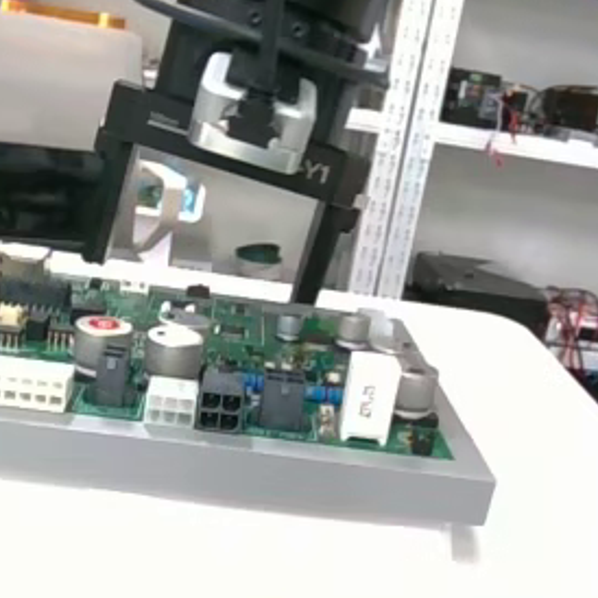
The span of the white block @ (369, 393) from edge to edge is 0.6 inches.
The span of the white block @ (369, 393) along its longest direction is 1.0 inches.
